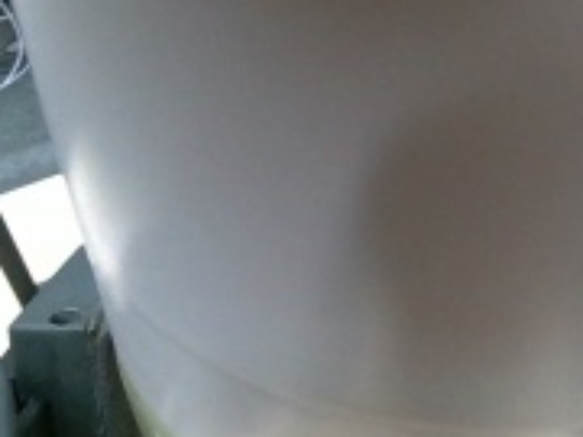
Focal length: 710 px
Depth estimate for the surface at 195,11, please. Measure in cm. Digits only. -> 4.3
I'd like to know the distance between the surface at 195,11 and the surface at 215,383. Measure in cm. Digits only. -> 3.4
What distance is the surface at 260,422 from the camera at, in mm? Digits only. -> 63
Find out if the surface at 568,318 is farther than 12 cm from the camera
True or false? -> false
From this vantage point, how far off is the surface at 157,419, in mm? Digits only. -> 74
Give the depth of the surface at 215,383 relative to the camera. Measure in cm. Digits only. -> 6.3
